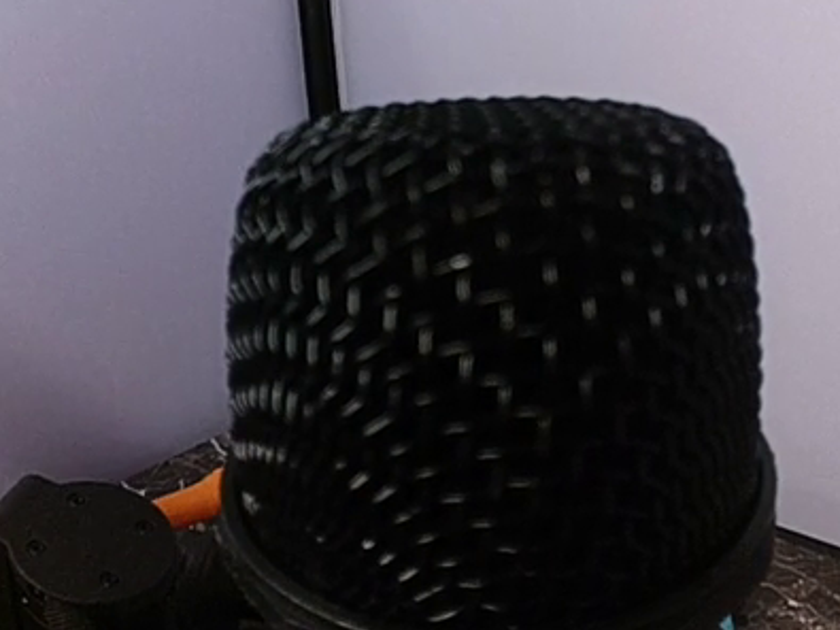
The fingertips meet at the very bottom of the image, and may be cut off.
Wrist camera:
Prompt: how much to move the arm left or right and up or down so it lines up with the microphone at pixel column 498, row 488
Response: 0.0 cm left, then 4.9 cm up.

